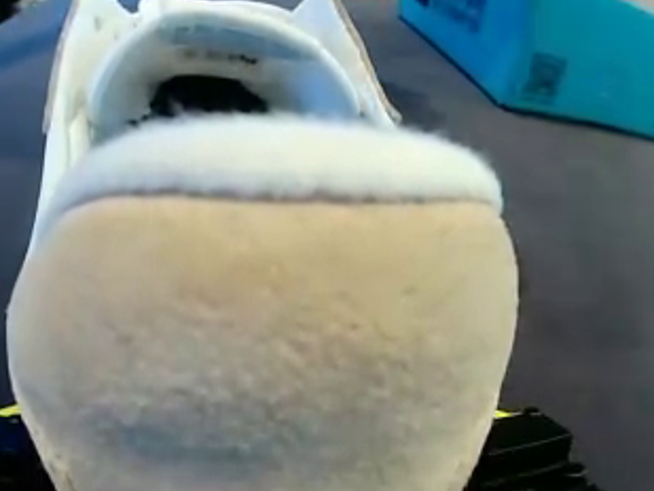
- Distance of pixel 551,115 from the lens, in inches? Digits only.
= 15.5
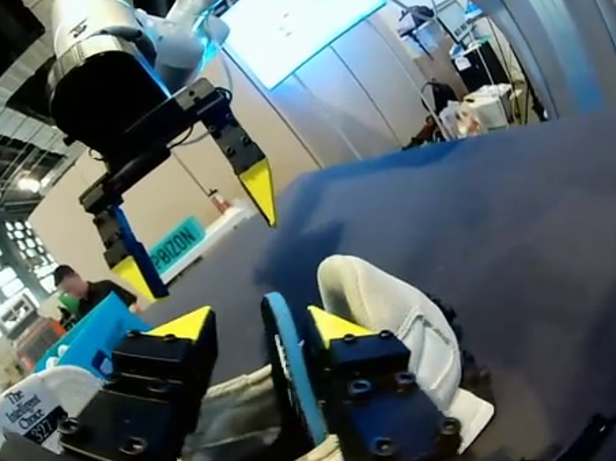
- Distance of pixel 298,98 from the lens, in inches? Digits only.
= 84.4
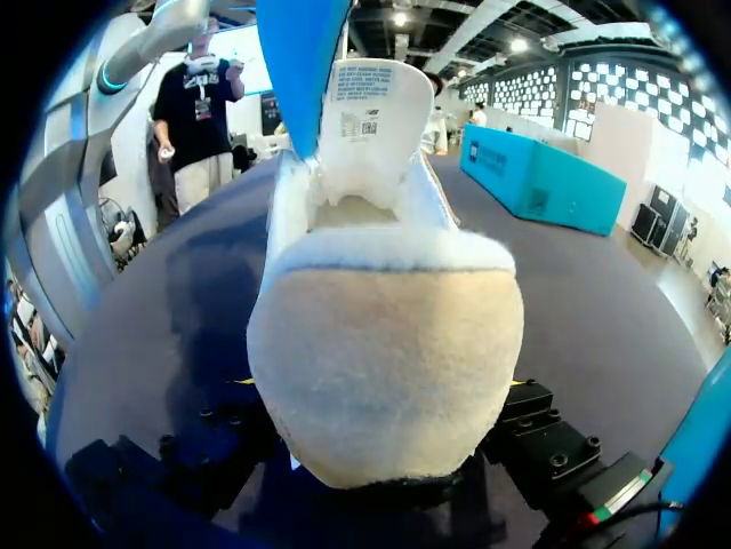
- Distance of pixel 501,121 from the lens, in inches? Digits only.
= 178.4
